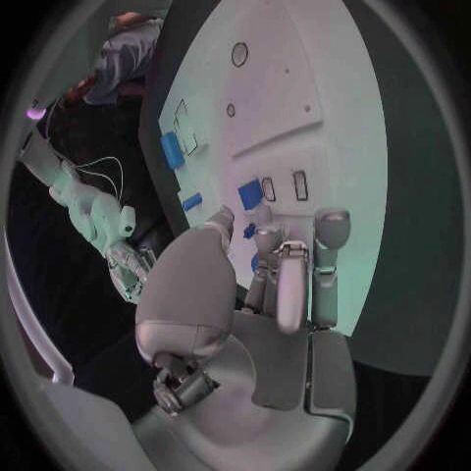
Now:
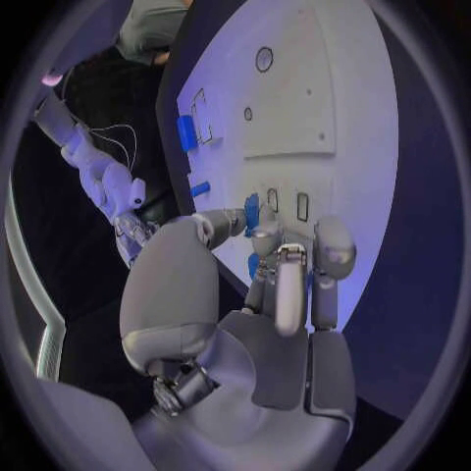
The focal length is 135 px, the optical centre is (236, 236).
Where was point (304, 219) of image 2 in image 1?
[304, 198]
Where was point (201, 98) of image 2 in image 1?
[183, 109]
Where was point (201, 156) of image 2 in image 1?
[189, 169]
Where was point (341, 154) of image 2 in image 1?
[329, 119]
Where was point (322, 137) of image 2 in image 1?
[307, 110]
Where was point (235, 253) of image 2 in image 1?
[237, 261]
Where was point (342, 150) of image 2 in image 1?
[329, 117]
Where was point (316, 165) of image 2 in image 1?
[306, 139]
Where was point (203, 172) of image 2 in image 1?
[193, 184]
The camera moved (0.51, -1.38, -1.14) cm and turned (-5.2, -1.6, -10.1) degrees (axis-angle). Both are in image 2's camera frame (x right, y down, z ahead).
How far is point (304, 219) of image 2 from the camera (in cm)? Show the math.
Same point in image 1: (304, 198)
Lens distortion: too large to triangulate
Depth by eye: about 12.4 cm
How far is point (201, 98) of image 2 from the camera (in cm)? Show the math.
Same point in image 1: (183, 109)
Lens distortion: too large to triangulate
Depth by eye: about 16.5 cm
